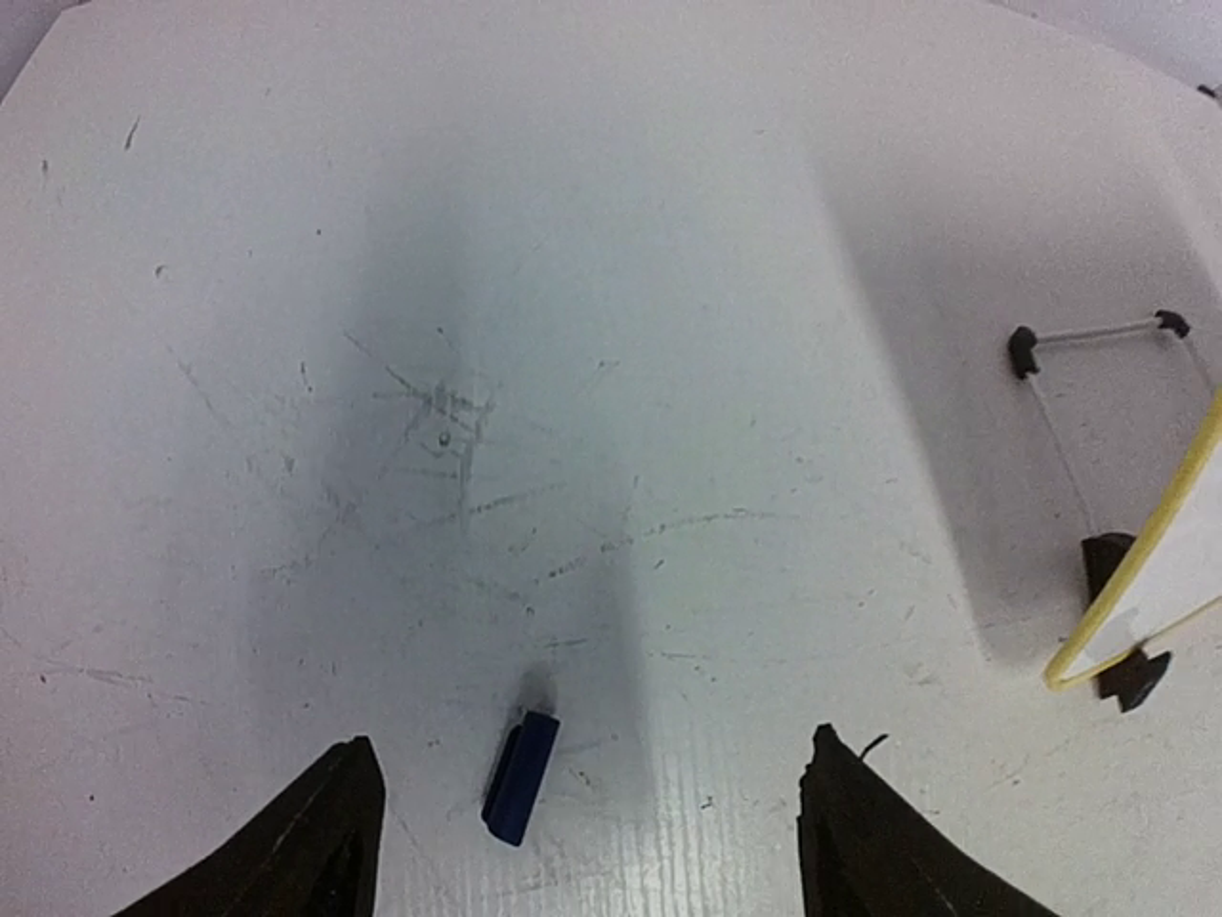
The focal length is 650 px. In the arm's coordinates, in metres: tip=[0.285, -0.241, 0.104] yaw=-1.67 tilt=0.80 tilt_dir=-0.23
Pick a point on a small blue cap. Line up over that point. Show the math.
Small blue cap: pixel (520, 776)
Where the gripper would land: (554, 727)
Error right in the picture ≈ -0.010 m
Error up in the picture ≈ -0.016 m
Picture right, in the arm's axes = (cos(yaw), sin(yaw)) = (cos(-1.67), sin(-1.67)) = (-0.099, -0.995)
Picture up, in the arm's axes = (-sin(yaw), cos(yaw)) = (0.995, -0.099)
Move = error right × picture right + error up × picture up = -0.010 × (-0.099, -0.995) + (-0.016) × (0.995, -0.099) = (-0.015, 0.012) m
Goal = tip + move = (0.285, -0.241) + (-0.015, 0.012) = (0.270, -0.229) m
Distance to move = √((-0.015)² + 0.012²) = 0.019 m
Lined up before the move (within 0.02 m)? 0.019 < 0.02, so yes
